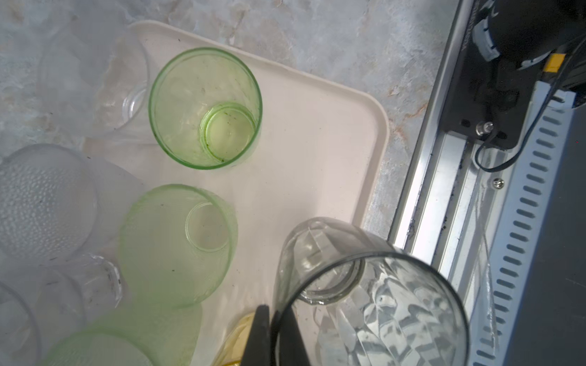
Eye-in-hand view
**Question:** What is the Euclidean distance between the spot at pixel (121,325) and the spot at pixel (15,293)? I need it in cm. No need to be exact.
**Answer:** 7 cm

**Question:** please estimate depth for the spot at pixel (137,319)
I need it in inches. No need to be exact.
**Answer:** 6 in

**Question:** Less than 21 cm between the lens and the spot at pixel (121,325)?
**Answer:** yes

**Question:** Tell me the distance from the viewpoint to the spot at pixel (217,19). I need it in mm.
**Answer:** 232 mm

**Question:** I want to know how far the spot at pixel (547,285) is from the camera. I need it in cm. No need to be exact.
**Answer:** 24 cm

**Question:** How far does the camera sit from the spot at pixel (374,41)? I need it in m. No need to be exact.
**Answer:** 0.24 m

